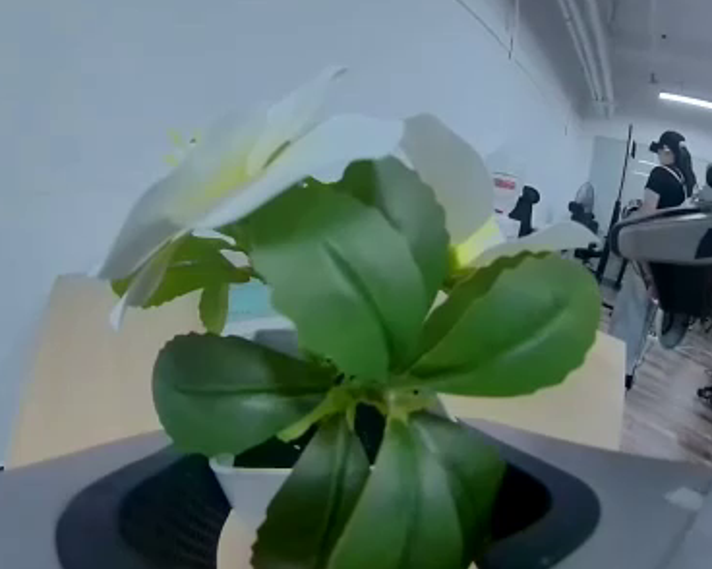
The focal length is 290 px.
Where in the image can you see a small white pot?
(262, 475)

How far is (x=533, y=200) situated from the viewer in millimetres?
2391

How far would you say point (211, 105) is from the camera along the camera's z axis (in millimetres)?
695

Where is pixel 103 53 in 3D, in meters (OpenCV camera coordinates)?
(-0.606, -0.578, 0.451)

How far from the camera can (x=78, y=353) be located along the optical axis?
1.015ft

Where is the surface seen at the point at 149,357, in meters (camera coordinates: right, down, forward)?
(-0.286, 0.102, 0.345)

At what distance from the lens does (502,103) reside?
1830 millimetres

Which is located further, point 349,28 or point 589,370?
point 349,28

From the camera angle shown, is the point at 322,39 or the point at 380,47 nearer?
the point at 322,39

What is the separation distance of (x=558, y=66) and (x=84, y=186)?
13.667 feet

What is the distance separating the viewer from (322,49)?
849 mm

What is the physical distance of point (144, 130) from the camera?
0.60 metres

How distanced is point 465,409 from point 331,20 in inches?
47.75

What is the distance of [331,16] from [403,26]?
40.7 centimetres

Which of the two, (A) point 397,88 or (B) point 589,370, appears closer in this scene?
(B) point 589,370

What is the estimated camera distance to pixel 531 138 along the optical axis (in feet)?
7.87

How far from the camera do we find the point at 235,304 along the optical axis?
45.8 centimetres

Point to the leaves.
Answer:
(376,316)

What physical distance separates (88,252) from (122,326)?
409mm
